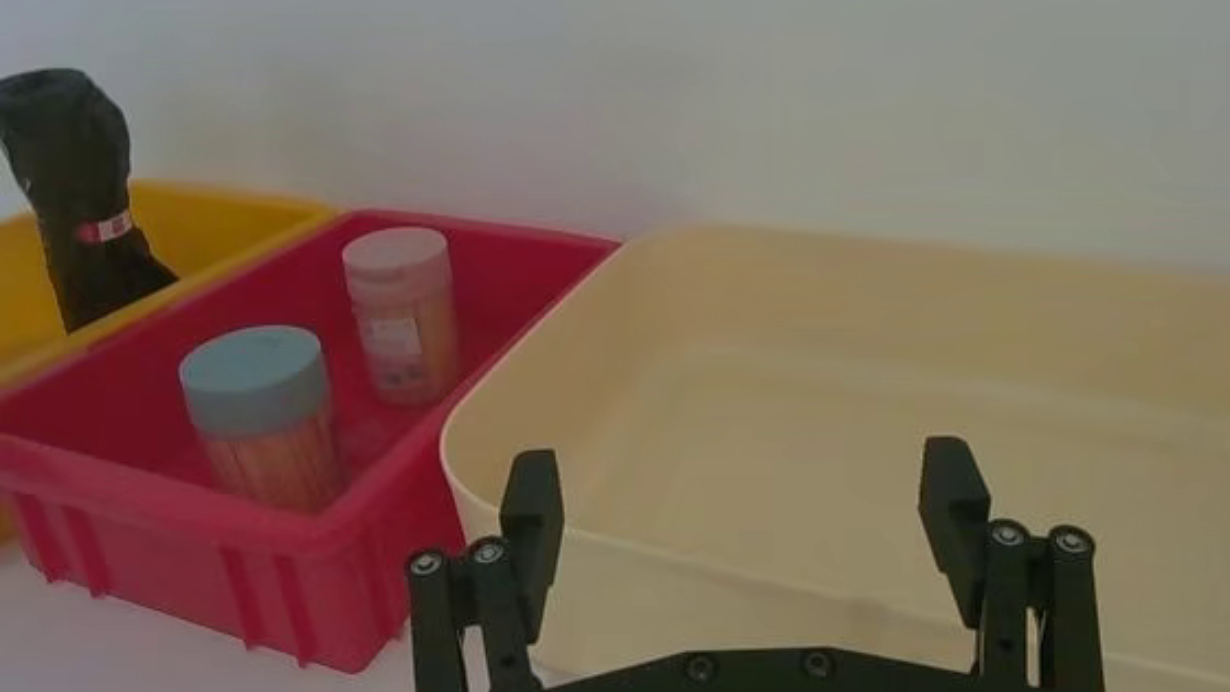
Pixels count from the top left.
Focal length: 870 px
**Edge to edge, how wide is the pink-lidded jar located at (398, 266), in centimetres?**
Maybe 5 cm.

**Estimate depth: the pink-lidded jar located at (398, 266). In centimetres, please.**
Close to 41 cm.

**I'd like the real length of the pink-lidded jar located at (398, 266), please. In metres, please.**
0.09 m.

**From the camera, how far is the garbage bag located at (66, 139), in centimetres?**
The camera is 40 cm from the garbage bag located at (66, 139).

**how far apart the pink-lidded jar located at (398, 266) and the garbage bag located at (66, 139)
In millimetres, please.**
Straight line: 166 mm.

